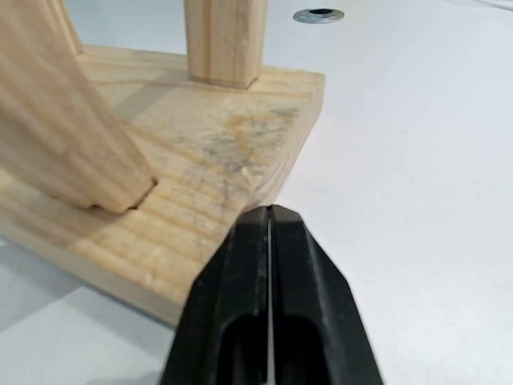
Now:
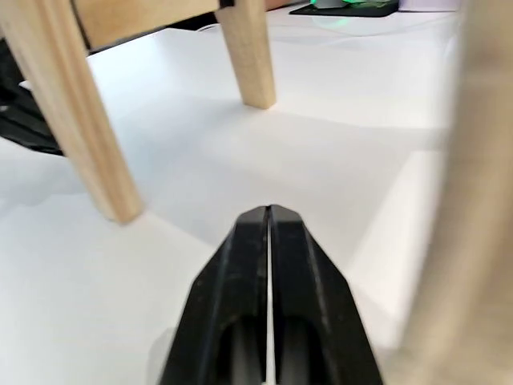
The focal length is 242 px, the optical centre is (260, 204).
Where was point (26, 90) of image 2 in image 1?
out of view
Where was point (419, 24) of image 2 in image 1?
out of view
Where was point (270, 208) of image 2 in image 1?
on the gripper
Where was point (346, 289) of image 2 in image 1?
on the gripper
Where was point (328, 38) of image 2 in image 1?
out of view
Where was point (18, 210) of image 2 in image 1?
out of view
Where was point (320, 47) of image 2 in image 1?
out of view
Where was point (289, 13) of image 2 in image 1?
out of view
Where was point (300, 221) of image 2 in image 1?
on the gripper
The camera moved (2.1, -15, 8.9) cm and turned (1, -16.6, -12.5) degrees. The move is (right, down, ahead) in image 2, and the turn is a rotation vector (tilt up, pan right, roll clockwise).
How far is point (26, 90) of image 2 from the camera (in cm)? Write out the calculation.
In image 1: out of view, so can't triangulate
Depth ~ 15.4 cm
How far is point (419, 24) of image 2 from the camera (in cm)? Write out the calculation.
In image 1: out of view, so can't triangulate
Depth ~ 38.1 cm
